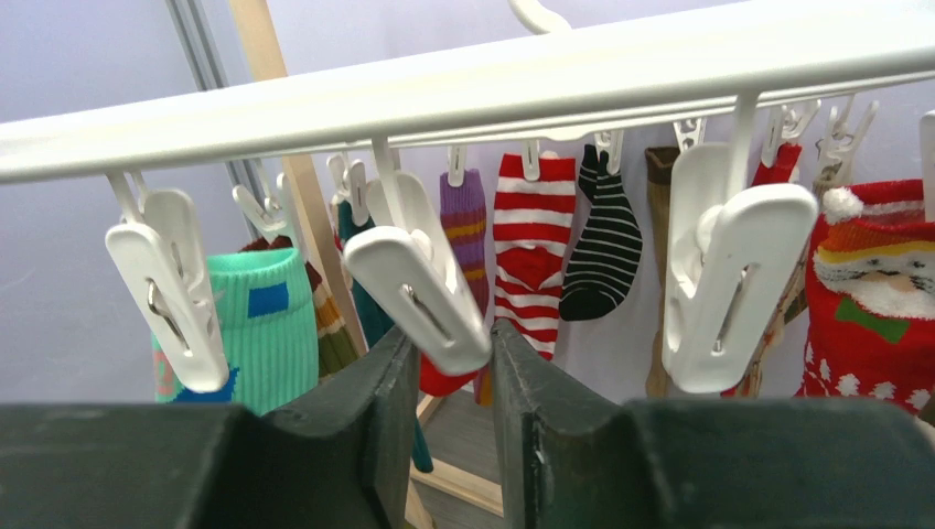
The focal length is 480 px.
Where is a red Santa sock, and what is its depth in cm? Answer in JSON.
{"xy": [883, 299], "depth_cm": 21.1}
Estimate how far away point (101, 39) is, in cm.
53.9
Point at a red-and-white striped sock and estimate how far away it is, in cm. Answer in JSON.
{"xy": [533, 220], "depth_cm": 46.3}
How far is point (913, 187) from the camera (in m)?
0.203
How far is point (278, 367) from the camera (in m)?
0.252
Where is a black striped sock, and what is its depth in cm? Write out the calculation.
Position in the image: (605, 254)
Edge pixels: (594, 318), (615, 173)
Span in pixels = sqrt((615 - 594)**2 + (318 - 173)**2) = 147 px
Real span ~ 14.4 cm
Distance = focal length * real span / span in pixels = 480 * 14.4 / 147 = 47.0 cm
